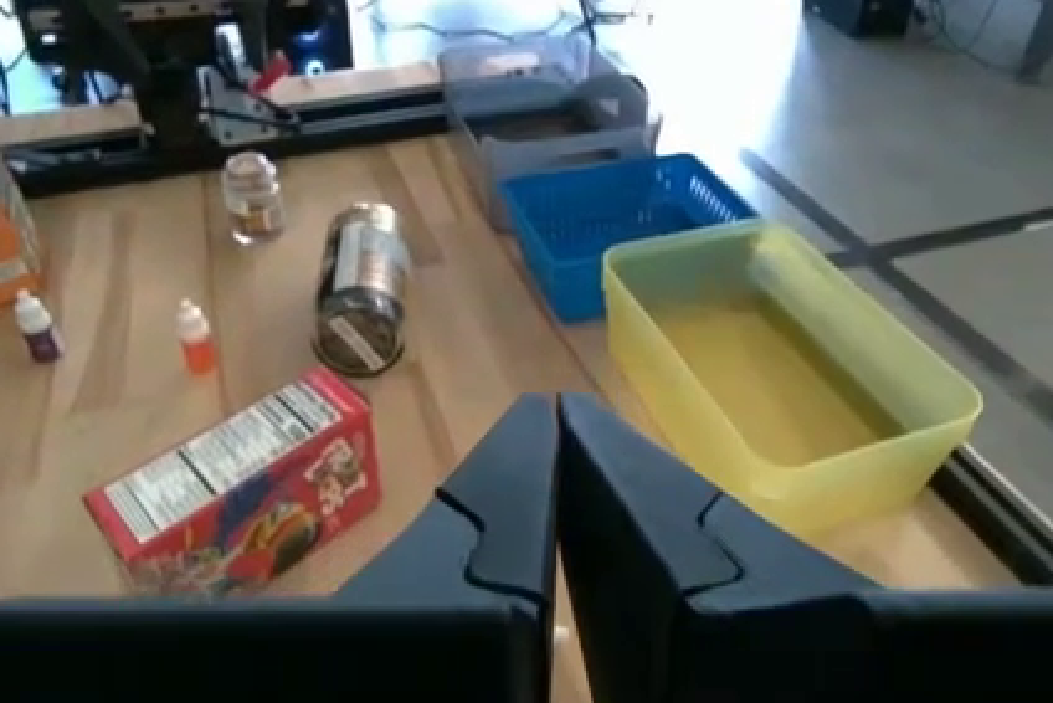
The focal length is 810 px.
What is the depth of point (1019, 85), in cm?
288.7
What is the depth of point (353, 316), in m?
0.475
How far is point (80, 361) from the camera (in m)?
0.508
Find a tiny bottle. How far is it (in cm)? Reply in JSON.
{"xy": [36, 326], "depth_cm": 49.4}
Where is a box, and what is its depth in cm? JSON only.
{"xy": [224, 512], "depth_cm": 33.8}
